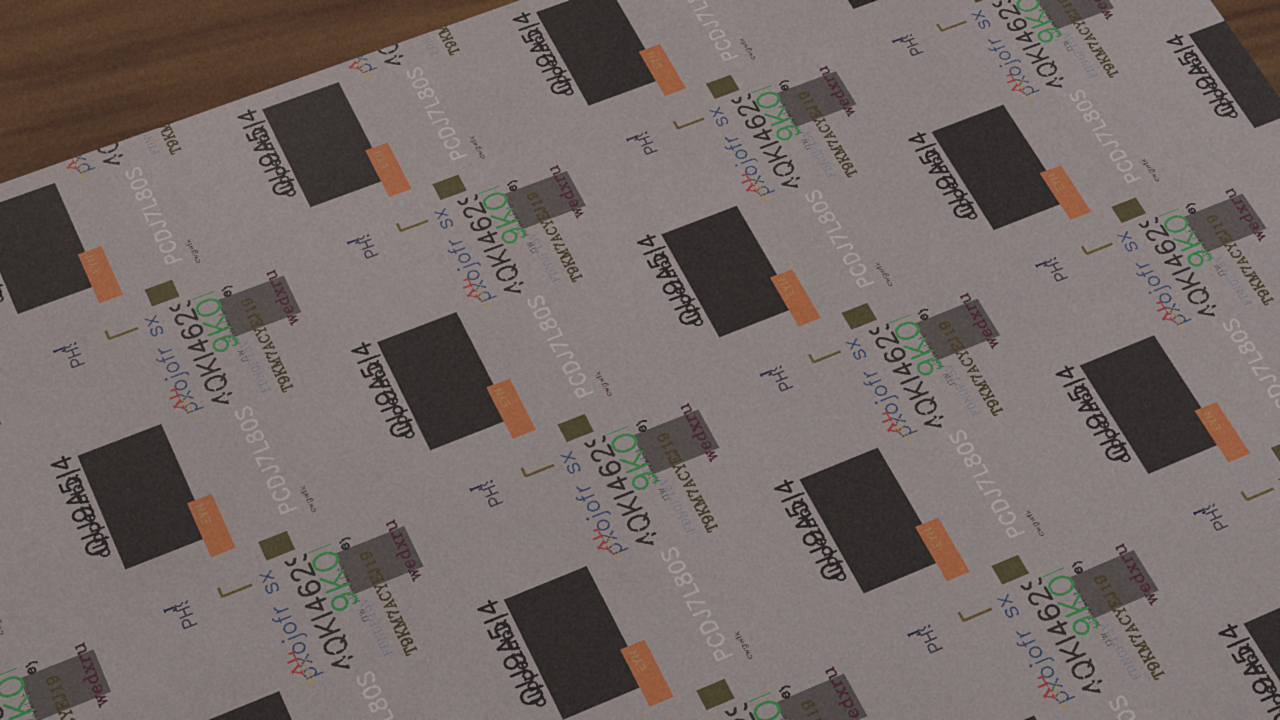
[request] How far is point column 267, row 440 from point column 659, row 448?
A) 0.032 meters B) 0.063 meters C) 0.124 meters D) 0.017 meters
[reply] B) 0.063 meters
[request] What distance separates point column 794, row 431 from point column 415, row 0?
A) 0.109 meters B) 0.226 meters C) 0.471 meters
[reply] A) 0.109 meters
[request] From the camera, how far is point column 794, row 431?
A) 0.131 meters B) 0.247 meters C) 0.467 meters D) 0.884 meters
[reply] C) 0.467 meters
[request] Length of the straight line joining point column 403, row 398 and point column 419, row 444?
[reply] 0.009 meters
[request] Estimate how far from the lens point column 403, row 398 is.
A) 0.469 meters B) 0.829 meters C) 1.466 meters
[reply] A) 0.469 meters
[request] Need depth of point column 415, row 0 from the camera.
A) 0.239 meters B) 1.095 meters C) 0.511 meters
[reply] C) 0.511 meters
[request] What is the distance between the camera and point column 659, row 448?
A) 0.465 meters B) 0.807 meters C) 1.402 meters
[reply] A) 0.465 meters
